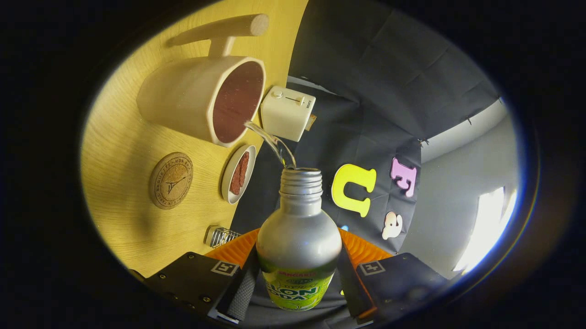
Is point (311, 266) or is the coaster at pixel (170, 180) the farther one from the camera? The farther one is the coaster at pixel (170, 180).
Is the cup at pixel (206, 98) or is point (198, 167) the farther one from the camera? The farther one is point (198, 167).
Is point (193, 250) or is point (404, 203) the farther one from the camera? The farther one is point (404, 203).
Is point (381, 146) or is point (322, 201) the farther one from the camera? The farther one is point (381, 146).
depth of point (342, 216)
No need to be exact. Approximately 759 mm.
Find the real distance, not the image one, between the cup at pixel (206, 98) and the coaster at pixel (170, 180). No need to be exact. I get 158 mm.
